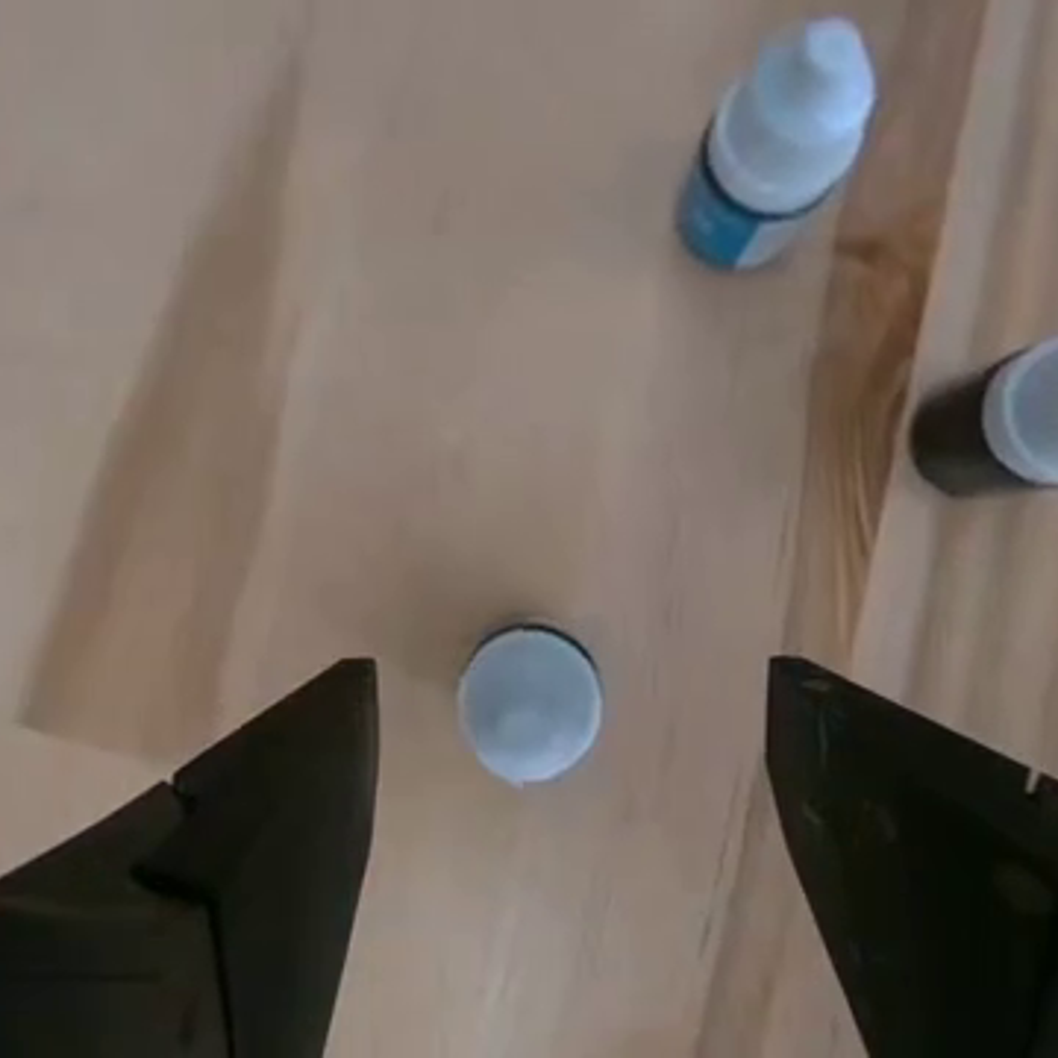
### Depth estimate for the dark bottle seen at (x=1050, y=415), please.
4.3 in

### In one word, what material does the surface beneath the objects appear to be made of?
Wood

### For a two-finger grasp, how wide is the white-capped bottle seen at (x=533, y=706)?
0.7 in

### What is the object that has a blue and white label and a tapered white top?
A small bottle

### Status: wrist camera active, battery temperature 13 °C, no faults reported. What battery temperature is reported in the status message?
13 °C

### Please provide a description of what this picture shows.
Two black gripper fingers are positioned on either side of a small white-capped container on a pale, grained surface, with two more white-capped containers nearby.

